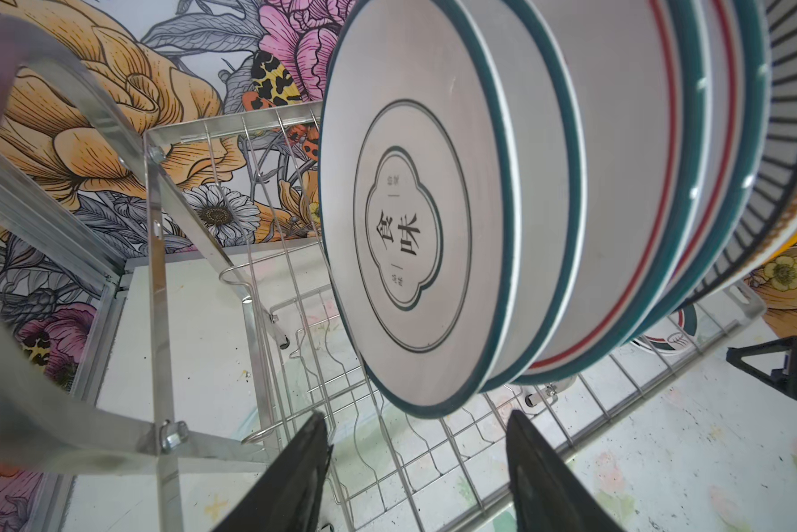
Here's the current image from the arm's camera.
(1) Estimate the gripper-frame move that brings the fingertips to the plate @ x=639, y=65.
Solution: 6.1 cm right / 9.5 cm up / 3.3 cm forward
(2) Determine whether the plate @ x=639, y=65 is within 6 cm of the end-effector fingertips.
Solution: No
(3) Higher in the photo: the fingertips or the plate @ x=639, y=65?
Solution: The plate @ x=639, y=65
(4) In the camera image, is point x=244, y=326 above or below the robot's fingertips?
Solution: Above
